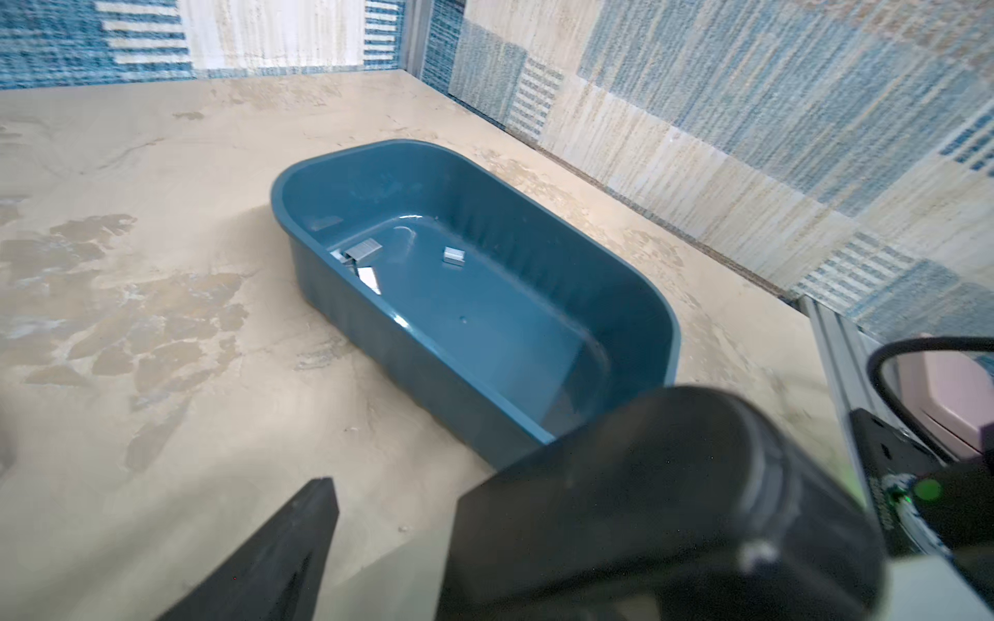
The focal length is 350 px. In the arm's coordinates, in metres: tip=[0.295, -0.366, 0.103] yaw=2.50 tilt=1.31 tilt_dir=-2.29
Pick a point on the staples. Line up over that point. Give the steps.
Staples: pixel (363, 250)
Going straight down, the gripper lands at: (421, 580)
Offset right in the picture: about -0.067 m
Offset up in the picture: about 0.187 m
Picture right, in the arm's axes = (cos(yaw), sin(yaw)) = (cos(2.50), sin(2.50)) = (-0.801, 0.598)
Picture up, in the arm's axes = (-sin(yaw), cos(yaw)) = (-0.598, -0.801)
Move = offset right * picture right + offset up * picture up = -0.067 * (-0.801, 0.598) + 0.187 * (-0.598, -0.801) = (-0.058, -0.190) m
Target = tip + move = (0.295, -0.366) + (-0.058, -0.190) = (0.237, -0.556) m
Length of the move = sqrt((-0.058)^2 + (-0.190)^2) = 0.199 m
Already lined up (within 0.02 m)? 0.199 >= 0.02, so no
